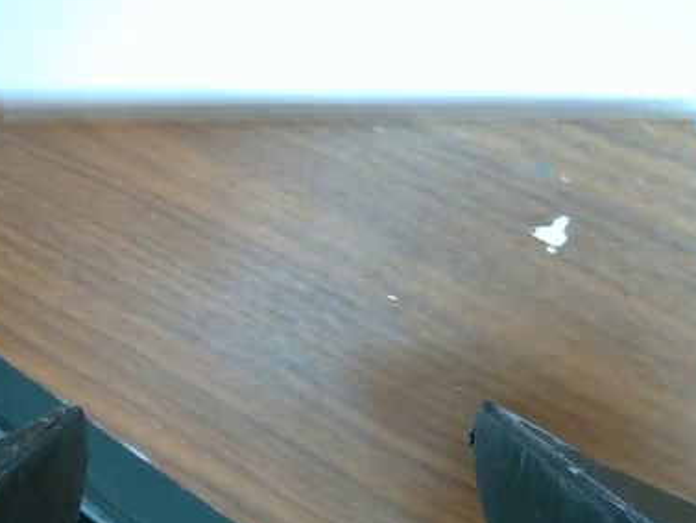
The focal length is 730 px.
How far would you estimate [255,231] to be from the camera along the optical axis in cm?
22.8

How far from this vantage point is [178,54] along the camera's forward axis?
23.9 cm

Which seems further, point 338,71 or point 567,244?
point 338,71

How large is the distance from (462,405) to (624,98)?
89 mm

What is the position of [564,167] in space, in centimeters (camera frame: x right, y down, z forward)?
(5.6, -2.4, 19.7)

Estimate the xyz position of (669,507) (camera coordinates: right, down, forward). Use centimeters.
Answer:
(4.1, 3.1, 9.2)

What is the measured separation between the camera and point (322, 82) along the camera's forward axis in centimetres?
22.2

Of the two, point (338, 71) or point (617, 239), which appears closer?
point (617, 239)

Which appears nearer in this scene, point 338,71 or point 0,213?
point 338,71

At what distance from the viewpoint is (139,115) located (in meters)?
0.246

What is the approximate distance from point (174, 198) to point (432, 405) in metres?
0.107

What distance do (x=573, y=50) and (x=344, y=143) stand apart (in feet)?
0.215

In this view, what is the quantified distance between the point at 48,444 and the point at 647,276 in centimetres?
14.7

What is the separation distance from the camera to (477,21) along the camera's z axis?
0.207 meters

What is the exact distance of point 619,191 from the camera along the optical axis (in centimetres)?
19.2

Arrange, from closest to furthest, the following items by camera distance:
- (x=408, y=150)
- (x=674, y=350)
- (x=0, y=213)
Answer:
(x=674, y=350) → (x=408, y=150) → (x=0, y=213)

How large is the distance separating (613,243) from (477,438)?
72mm

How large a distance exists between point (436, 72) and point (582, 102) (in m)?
0.040

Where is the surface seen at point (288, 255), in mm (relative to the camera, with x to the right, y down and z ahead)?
(-18, -1, 224)

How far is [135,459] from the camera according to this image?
0.245 metres

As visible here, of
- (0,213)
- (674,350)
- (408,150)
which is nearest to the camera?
(674,350)

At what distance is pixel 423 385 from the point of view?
0.207 meters

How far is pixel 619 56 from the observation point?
194 millimetres
